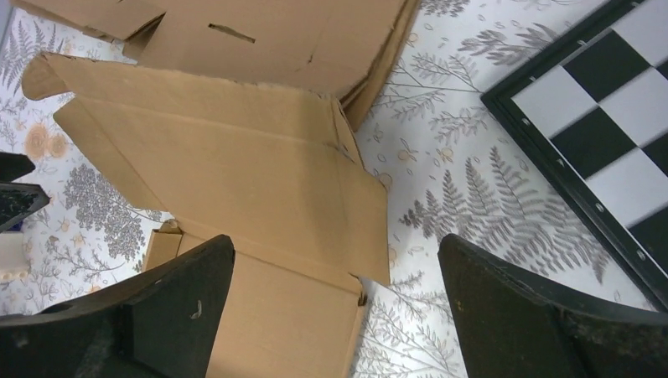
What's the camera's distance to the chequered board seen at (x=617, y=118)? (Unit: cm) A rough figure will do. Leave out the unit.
22
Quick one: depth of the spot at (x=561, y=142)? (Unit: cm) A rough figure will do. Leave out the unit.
23
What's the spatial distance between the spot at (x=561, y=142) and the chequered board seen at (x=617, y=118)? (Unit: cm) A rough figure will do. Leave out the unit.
3
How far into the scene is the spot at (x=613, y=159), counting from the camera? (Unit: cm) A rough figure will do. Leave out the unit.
22
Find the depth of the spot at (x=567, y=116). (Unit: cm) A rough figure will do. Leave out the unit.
23
